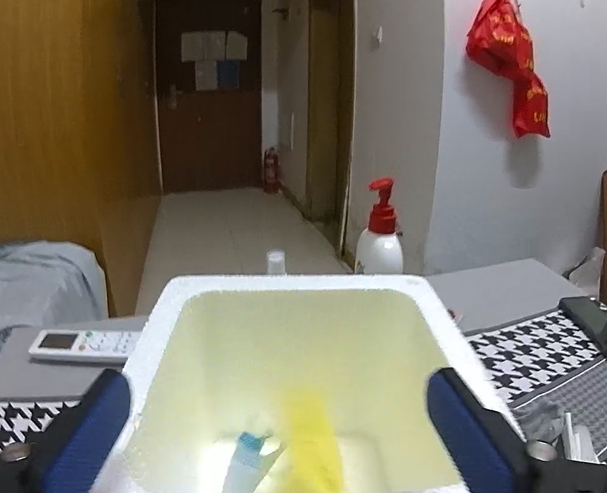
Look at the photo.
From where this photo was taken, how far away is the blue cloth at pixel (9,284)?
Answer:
I'd estimate 0.95 m.
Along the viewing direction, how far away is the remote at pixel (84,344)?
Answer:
The remote at pixel (84,344) sits about 0.38 m away.
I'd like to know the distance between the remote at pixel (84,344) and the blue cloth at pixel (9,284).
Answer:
Around 0.89 m, point to point.
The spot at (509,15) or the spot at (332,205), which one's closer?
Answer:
the spot at (509,15)
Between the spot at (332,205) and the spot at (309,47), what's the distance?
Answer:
Around 1.26 m.
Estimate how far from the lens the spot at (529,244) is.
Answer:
Approximately 1.71 m.
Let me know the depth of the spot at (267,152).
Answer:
Somewhere near 3.75 m.
